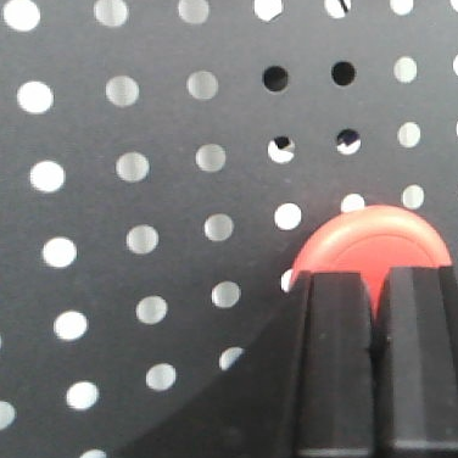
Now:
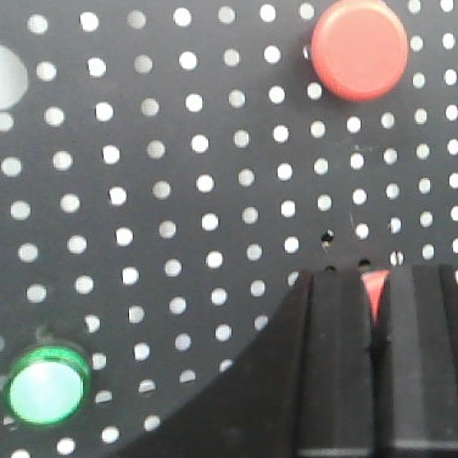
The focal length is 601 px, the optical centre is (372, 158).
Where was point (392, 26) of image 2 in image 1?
[431, 244]
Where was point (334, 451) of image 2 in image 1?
on the gripper
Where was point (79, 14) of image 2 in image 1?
out of view
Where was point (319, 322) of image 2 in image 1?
on the gripper
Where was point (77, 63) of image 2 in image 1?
out of view
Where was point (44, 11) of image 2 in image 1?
out of view
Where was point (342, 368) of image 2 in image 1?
on the gripper
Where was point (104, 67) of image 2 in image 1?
out of view
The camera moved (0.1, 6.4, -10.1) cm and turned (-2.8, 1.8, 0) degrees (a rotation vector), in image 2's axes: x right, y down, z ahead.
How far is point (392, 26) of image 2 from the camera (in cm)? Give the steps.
Match in image 1: (431, 244)
Lens distortion: small
Corrected for the turn = (431, 244) rotated by (2.8, -1.8, 0) degrees = (412, 214)
Parallax in y = 214 - 26 = 188 px
Pixels from centre = 214 - 158 = 56 px
Depth = (focal length * move down - pixels from centre * move ahead) / parallax = (601 * 6.4 - 56 * (-10.1)) / 188 = (3846.4 - (-565.6)) / 188 = 4412 / 188 = 23.5 cm
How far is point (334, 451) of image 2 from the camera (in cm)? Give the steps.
Match in image 1: it moves with the camera, so can't triangulate
Depth ~ 7.0 cm
